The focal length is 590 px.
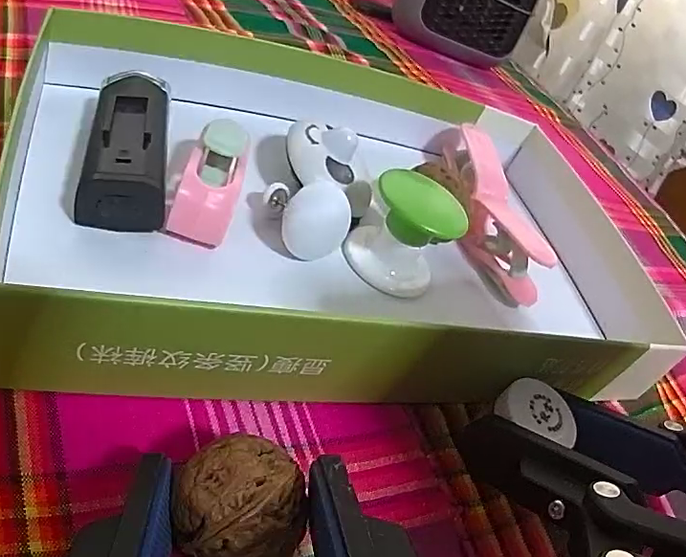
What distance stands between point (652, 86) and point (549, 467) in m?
0.921

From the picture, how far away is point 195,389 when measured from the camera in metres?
0.135

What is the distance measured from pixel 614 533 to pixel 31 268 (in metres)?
0.159

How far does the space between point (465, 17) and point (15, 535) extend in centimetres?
45.6

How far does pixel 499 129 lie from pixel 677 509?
19.6cm

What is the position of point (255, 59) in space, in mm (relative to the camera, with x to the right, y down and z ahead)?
(-33, -90, 229)

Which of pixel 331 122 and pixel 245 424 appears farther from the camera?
pixel 331 122

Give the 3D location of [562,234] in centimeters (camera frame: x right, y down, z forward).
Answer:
(10.8, -2.2, 27.6)

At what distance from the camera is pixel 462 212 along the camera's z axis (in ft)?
0.652

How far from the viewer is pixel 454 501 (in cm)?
15.3

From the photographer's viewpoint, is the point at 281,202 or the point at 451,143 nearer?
the point at 281,202

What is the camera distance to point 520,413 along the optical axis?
15.9 cm

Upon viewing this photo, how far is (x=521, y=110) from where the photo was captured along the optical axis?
1.446 feet

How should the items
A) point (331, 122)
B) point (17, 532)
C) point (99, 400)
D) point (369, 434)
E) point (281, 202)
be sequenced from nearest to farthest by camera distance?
point (17, 532), point (99, 400), point (369, 434), point (281, 202), point (331, 122)

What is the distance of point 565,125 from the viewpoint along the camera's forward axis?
475 mm

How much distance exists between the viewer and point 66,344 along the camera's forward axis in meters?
0.111

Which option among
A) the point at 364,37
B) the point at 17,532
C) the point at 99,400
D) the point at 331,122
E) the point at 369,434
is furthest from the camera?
the point at 364,37

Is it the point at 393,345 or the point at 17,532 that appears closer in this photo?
the point at 17,532

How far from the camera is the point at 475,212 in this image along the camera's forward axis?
0.766 feet

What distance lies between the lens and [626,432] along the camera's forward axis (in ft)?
0.515

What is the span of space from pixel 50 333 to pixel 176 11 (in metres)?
0.272

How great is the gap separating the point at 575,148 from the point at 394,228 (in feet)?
1.028

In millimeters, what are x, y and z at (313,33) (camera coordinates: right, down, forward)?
(-15, -162, 367)
